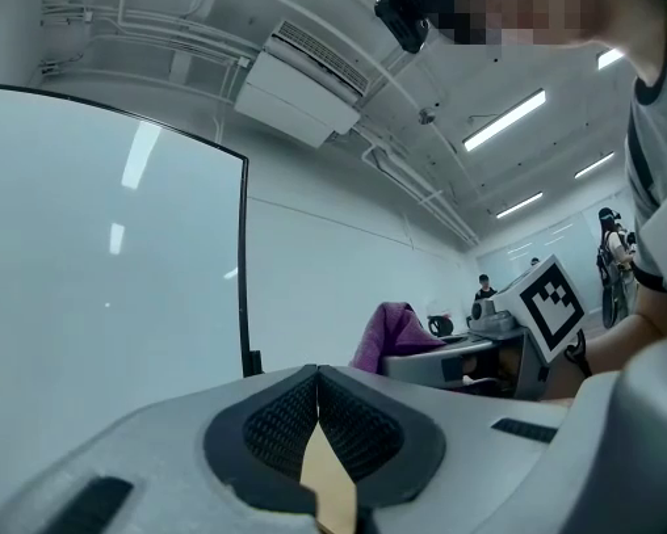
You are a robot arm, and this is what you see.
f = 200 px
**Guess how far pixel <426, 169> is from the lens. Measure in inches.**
Around 125.6 inches

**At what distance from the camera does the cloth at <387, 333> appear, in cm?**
Around 17.8 centimetres

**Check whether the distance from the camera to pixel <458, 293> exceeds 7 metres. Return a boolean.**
False

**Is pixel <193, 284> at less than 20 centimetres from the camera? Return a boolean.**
False

